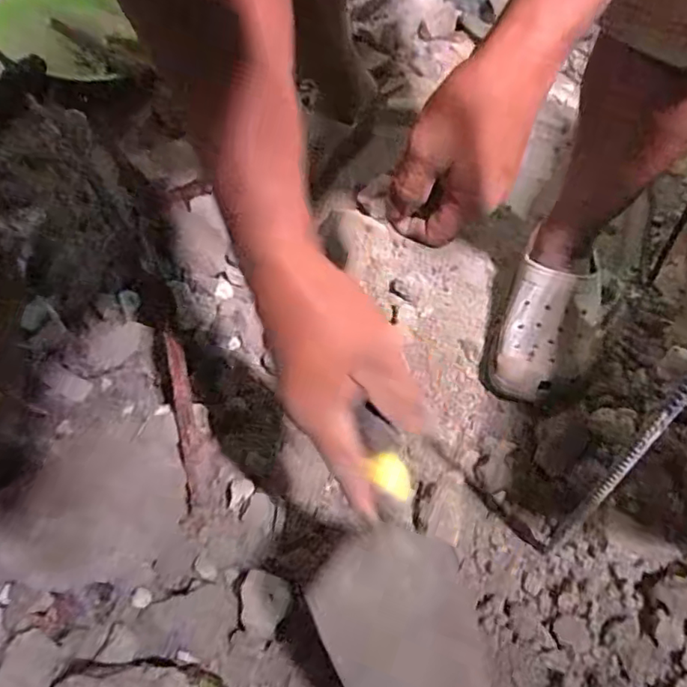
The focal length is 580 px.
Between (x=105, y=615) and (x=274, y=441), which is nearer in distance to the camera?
(x=105, y=615)

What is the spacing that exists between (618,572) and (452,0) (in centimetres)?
102.2

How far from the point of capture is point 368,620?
1.132ft

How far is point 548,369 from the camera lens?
0.605 meters

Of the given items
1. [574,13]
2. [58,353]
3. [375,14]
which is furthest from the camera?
[375,14]

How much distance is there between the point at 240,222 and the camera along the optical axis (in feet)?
1.038

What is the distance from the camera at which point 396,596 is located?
361mm

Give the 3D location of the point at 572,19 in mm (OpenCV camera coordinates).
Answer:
(118, -166, 292)

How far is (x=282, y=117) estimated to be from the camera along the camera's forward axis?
1.044 ft

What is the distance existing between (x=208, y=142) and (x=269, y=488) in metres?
0.540

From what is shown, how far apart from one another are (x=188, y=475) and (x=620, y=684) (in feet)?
1.310

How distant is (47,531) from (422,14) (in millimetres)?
1009

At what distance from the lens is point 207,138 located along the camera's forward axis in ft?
2.814

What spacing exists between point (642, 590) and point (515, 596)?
0.109m

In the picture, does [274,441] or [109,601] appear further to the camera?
[274,441]

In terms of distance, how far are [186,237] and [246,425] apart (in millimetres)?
302

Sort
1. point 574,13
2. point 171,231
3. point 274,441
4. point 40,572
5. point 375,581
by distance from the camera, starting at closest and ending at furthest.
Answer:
point 574,13
point 375,581
point 40,572
point 274,441
point 171,231

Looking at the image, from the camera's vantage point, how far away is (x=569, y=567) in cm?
51.0

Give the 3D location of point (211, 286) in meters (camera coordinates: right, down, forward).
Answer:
(-0.153, -0.066, 0.705)

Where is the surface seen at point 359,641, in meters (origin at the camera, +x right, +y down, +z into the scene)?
(0.011, 0.176, 0.337)

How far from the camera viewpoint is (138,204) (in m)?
0.751

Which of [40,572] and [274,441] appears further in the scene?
[274,441]

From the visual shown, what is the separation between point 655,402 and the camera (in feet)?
1.962
